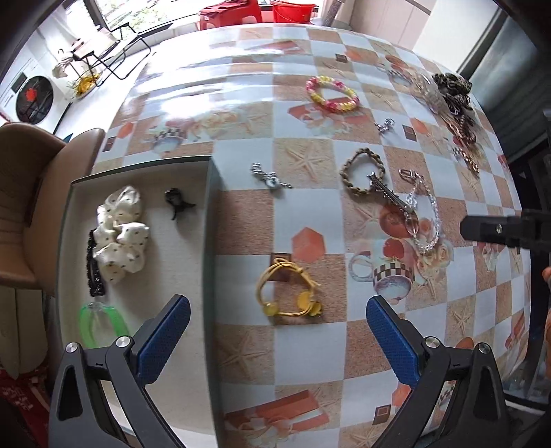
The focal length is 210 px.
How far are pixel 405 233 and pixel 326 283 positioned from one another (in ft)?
0.336

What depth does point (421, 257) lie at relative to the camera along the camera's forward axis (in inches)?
7.53

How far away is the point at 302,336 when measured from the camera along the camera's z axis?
175 mm

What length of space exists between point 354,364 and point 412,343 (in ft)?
0.440

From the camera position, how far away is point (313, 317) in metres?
0.179

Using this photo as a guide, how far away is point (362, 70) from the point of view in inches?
9.94

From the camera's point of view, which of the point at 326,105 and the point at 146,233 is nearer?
the point at 146,233

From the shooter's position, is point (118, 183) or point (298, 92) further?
point (298, 92)

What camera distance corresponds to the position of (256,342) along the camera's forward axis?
17.3 cm

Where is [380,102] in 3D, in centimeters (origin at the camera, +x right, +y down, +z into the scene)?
(14.7, -19.1, 23.7)

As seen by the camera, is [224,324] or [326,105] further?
[326,105]

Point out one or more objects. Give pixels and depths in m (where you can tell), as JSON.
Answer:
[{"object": "grey tray", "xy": [211, 220], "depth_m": 0.180}, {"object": "yellow hair tie", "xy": [289, 291]}, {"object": "black clip", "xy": [177, 202], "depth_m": 0.182}, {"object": "brown chair", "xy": [26, 194]}, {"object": "white dotted scrunchie", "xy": [120, 232], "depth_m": 0.165}, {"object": "green clip", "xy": [98, 323]}]

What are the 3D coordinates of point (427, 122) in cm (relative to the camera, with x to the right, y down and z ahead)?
(23.3, -17.5, 23.4)

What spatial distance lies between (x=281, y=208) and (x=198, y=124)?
0.151m

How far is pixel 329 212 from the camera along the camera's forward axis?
0.200 metres

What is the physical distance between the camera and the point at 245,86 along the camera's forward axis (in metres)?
0.237

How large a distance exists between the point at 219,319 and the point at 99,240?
0.463 feet

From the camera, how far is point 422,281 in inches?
7.29
